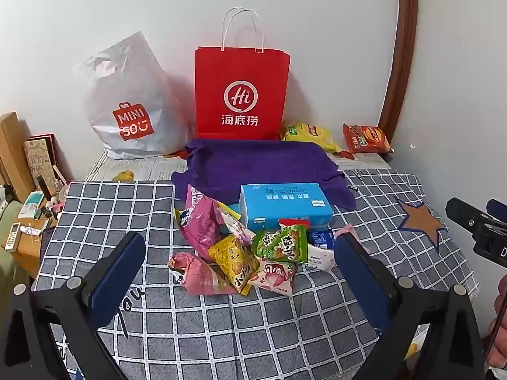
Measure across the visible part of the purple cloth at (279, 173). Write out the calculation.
True span ≈ 35.6 cm
Opposite edges: (187, 169), (344, 177)
Span in pixels = sqrt((344 - 187)^2 + (177 - 169)^2) = 157 px
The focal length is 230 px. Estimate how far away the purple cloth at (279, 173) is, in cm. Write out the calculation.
Distance = focal length * true span / span in pixels = 230 * 35.6 / 157 = 52.2 cm
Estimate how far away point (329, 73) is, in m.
0.654
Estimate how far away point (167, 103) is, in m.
0.507
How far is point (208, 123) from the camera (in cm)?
58.3
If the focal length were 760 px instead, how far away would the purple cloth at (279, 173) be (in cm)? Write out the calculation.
Distance = focal length * true span / span in pixels = 760 * 35.6 / 157 = 172.3 cm
